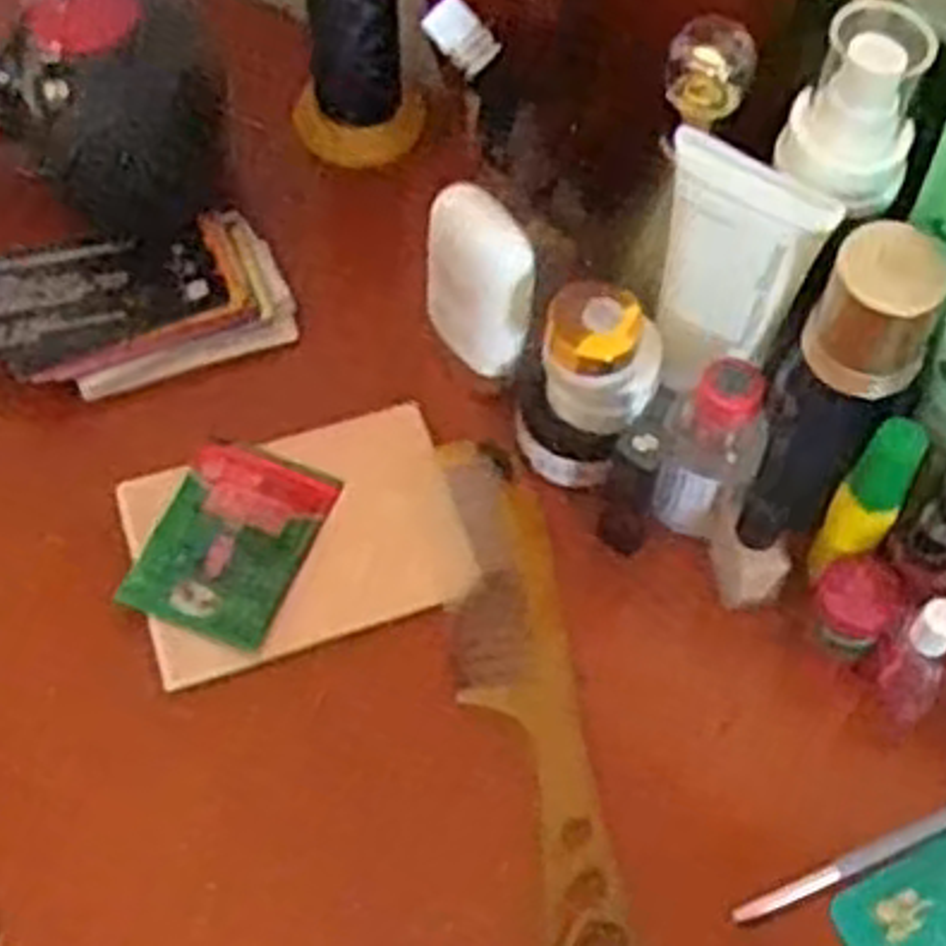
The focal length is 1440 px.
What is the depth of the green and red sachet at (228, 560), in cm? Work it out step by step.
Opposite edges: (271, 453), (180, 628)
Actual span ≈ 7.6 cm
Span in pixels = sqrt((271 - 180)^2 + (628 - 453)^2) = 197 px
Depth = focal length * actual span / span in pixels = 1440 * 7.6 / 197 = 55.6 cm
